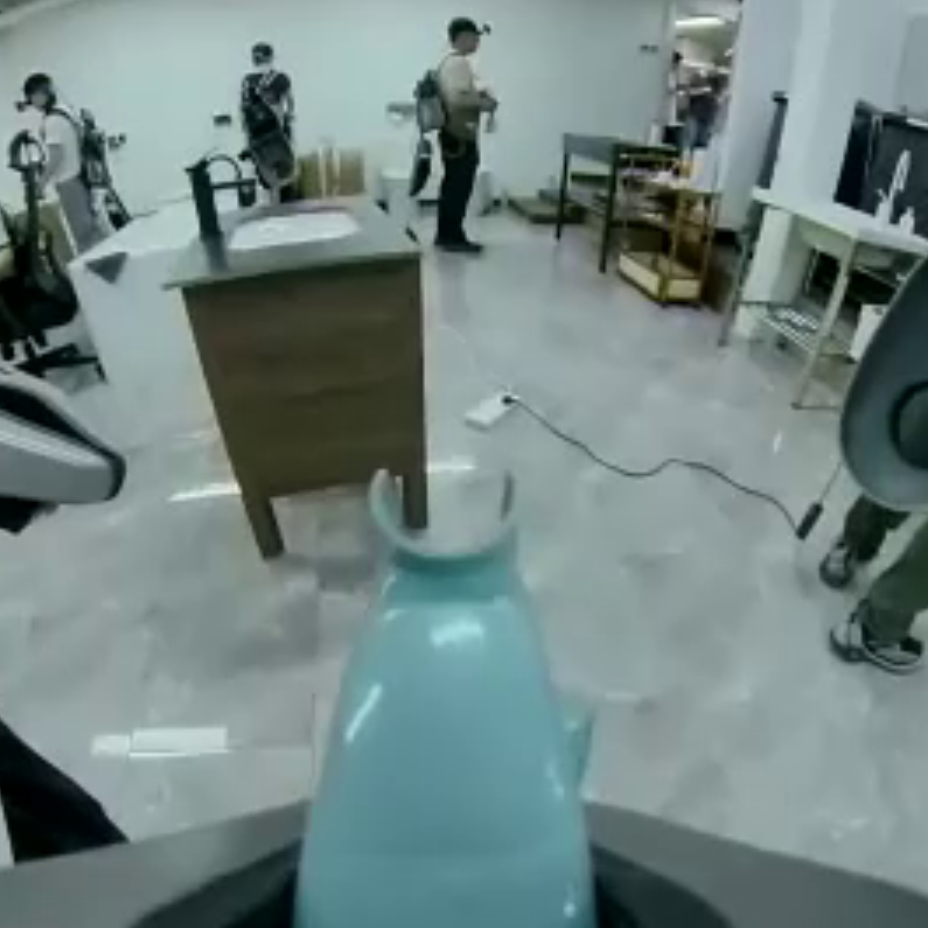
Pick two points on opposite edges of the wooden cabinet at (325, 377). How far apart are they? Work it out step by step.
Actual size ≈ 47.8 cm
Opposite edges: (203, 385), (427, 372)
Size in the image = sqrt((427 - 203)^2 + (385 - 372)^2) = 224 px
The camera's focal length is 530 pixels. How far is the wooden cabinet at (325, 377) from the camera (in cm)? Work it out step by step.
Distance from the camera = focal length * actual size / size in the image = 530 * 47.8 / 224 = 113.1 cm
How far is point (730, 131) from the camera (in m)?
2.580
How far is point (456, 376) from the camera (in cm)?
215.0
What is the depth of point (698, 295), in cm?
287.3
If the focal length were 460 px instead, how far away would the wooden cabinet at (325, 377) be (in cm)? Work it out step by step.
Distance from the camera = focal length * actual size / size in the image = 460 * 47.8 / 224 = 98.2 cm
